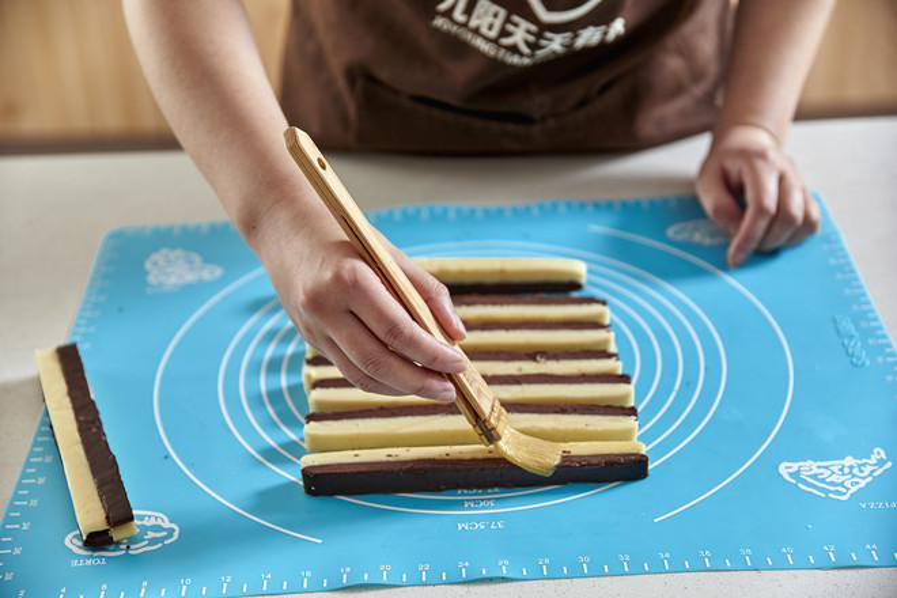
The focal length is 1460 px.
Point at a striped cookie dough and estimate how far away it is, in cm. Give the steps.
Position in the image: (464, 469)
Edge pixels: (303, 475), (646, 461)
Span in the image = sqrt((646 - 303)**2 + (475 - 461)**2) = 343 px
Actual span ~ 18.9 cm
Distance = focal length * actual span / span in the image = 1460 * 18.9 / 343 = 80.4 cm
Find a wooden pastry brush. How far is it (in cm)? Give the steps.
Position in the image: (420, 311)
Edge pixels: (287, 129), (540, 475)
Span in the image = sqrt((540 - 287)**2 + (475 - 129)**2) = 429 px
Actual span ~ 22.4 cm
Distance = focal length * actual span / span in the image = 1460 * 22.4 / 429 = 76.2 cm
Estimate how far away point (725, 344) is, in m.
0.900
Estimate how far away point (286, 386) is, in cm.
88.5
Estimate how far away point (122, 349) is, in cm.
91.8
